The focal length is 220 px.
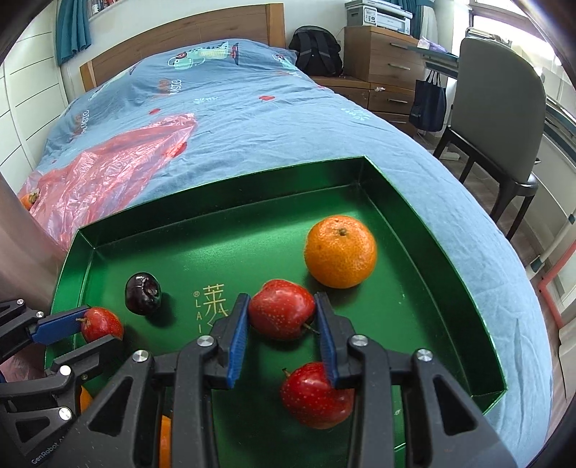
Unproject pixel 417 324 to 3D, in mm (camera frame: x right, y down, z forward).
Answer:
(88, 54, 117)

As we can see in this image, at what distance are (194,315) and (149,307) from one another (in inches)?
1.24

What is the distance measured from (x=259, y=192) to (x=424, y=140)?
183.3cm

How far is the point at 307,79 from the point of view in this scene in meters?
0.79

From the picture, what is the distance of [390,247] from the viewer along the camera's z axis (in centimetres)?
15.6

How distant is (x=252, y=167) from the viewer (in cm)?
23.2

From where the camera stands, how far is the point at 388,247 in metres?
0.16

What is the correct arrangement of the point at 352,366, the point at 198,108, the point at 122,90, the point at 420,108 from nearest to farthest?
the point at 352,366
the point at 198,108
the point at 122,90
the point at 420,108

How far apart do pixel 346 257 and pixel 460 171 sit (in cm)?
169.9

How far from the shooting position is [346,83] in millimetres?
1075

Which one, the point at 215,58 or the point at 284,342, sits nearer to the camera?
the point at 284,342

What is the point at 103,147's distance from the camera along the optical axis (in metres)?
0.35

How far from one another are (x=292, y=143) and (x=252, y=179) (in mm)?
120

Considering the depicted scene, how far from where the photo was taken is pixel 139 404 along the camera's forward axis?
0.139 feet

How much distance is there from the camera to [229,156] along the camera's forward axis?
251 millimetres

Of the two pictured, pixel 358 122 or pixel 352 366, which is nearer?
pixel 352 366

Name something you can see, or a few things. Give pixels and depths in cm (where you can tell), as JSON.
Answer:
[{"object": "grey chair", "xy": [500, 115]}, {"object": "blue cover", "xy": [251, 119], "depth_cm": 35.0}, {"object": "wooden headboard", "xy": [187, 36]}, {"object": "black backpack", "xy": [316, 45]}]

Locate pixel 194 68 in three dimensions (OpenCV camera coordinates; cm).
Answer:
(-41.4, -82.8, 75.4)
